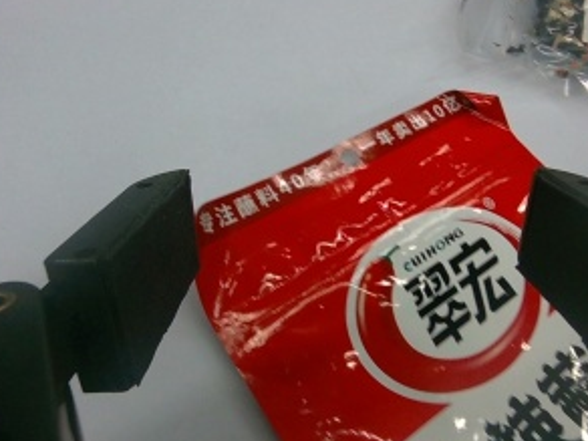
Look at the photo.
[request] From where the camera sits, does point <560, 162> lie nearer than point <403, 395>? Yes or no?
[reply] no
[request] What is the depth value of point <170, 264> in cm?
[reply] That's 9.1cm.
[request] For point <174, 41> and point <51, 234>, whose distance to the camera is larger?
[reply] I think point <174, 41>.
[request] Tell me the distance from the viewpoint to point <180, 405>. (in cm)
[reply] I'd estimate 13.8cm.
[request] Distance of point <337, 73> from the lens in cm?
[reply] It's roughly 21.5cm from the lens.
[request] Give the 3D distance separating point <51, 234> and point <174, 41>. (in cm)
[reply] roughly 11.2cm
